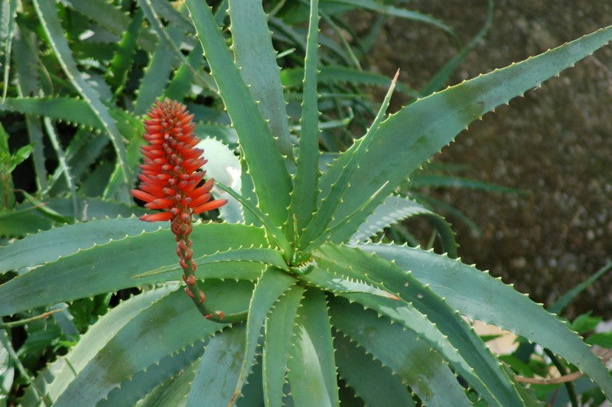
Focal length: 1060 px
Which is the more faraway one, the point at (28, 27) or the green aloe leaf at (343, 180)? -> the point at (28, 27)
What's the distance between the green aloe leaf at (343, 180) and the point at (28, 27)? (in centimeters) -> approx. 64.3 centimetres
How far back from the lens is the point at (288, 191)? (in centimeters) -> approx. 119.4 centimetres
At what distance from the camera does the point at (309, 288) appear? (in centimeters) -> approx. 117.2 centimetres
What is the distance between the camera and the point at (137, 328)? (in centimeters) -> approx. 112.9 centimetres
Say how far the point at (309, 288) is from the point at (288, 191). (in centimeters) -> approx. 11.1 centimetres
